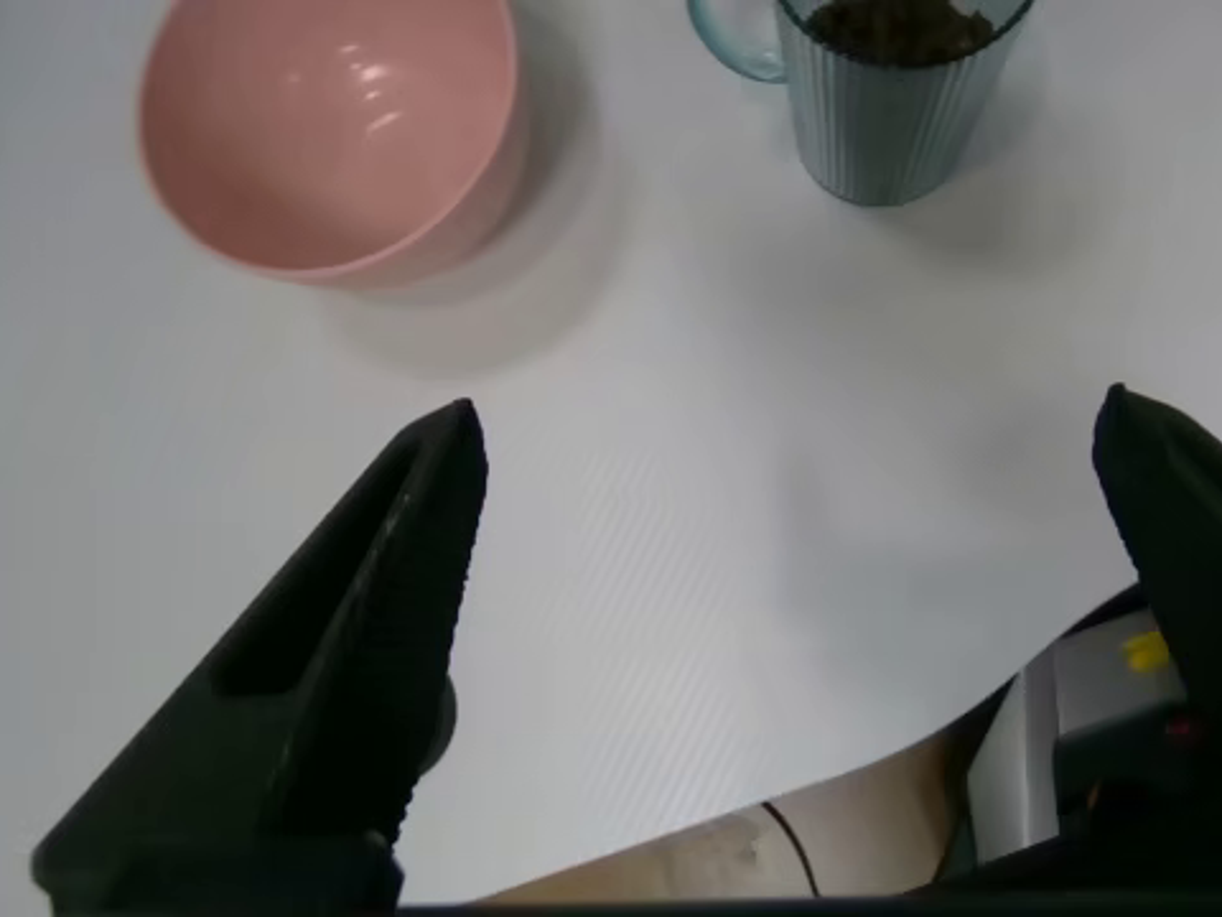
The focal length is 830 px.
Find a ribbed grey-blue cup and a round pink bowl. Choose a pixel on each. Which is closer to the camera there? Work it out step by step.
Ribbed grey-blue cup: pixel (884, 118), depth ≈ 26.7 cm
Round pink bowl: pixel (329, 105), depth ≈ 36.1 cm
Compare the depths: 26.7 < 36.1
Closer: ribbed grey-blue cup
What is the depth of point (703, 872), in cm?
31.3
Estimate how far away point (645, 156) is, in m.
0.355
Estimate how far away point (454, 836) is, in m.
0.317
